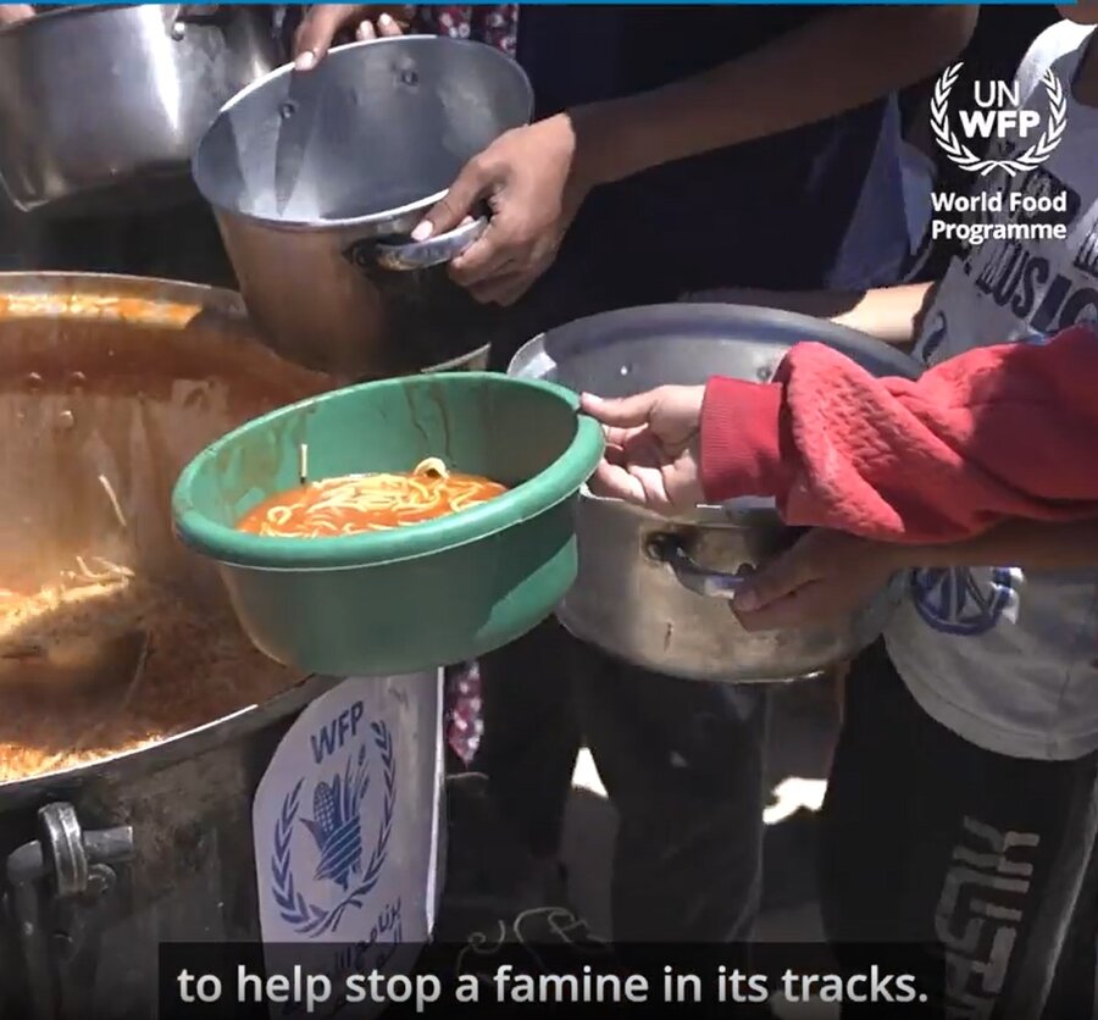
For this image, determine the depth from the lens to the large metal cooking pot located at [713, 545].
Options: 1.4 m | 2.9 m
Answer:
1.4 m
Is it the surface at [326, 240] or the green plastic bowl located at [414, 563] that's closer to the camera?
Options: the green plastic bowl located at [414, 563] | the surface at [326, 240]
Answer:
the green plastic bowl located at [414, 563]
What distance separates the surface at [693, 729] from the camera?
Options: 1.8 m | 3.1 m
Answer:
1.8 m
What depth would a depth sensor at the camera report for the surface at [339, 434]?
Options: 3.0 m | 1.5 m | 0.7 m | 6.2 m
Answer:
1.5 m
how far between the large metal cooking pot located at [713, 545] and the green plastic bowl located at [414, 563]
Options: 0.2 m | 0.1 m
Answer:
0.2 m
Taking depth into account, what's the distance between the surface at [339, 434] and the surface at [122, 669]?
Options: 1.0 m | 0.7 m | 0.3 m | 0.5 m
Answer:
0.5 m
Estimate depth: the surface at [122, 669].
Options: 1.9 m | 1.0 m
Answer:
1.9 m
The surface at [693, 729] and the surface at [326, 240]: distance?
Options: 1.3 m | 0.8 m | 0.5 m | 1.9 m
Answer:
0.5 m
